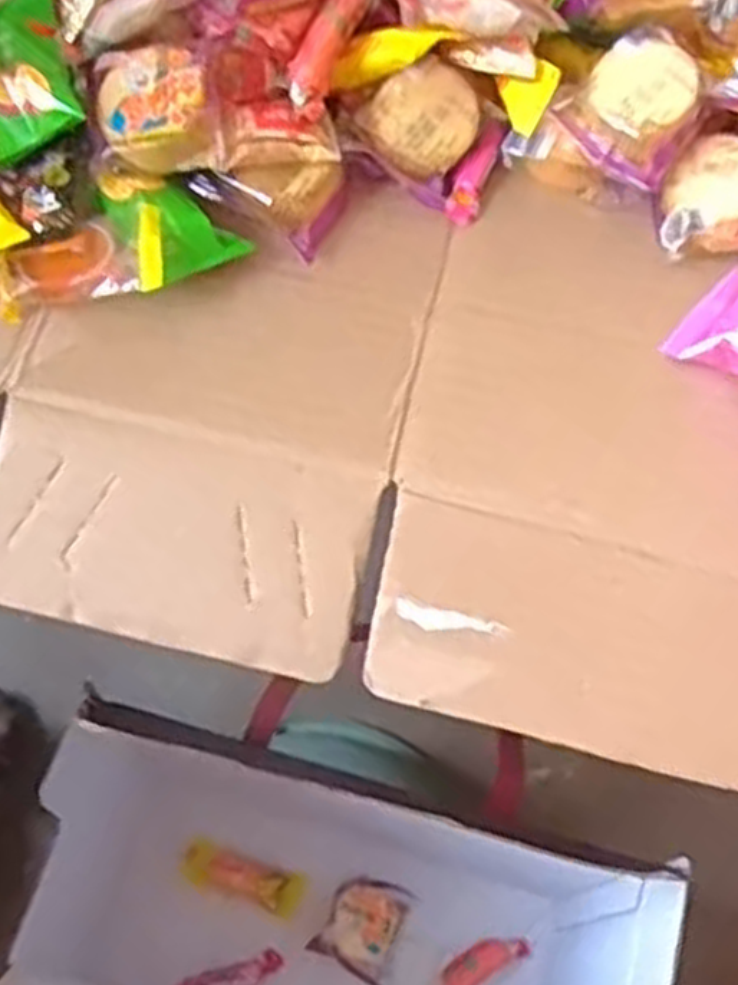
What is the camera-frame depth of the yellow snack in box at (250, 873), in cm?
66.3
